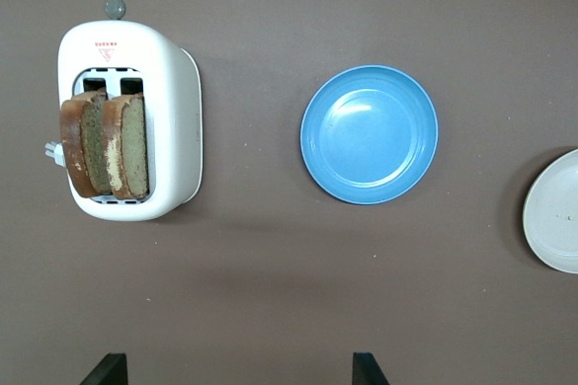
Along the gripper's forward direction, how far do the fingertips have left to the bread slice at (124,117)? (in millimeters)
220 millimeters or so.
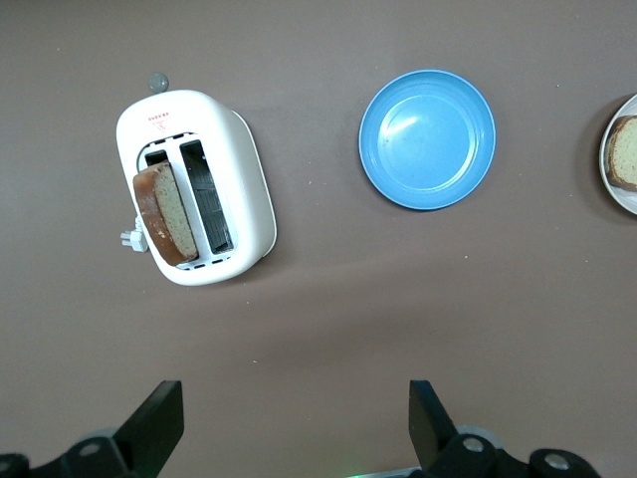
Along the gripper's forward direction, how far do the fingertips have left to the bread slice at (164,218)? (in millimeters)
217 millimeters or so.
